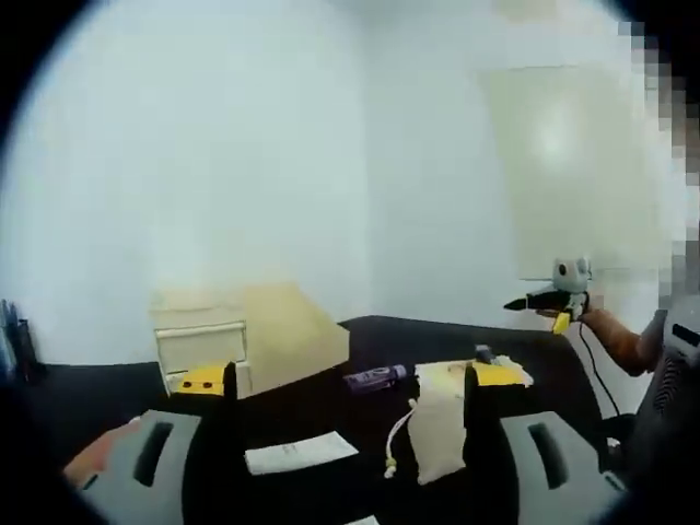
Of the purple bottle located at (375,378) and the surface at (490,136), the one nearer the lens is the purple bottle located at (375,378).
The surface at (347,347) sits 0.44 m from the camera.
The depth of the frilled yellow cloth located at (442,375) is 0.33 m.
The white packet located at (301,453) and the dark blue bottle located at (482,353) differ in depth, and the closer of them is the white packet.
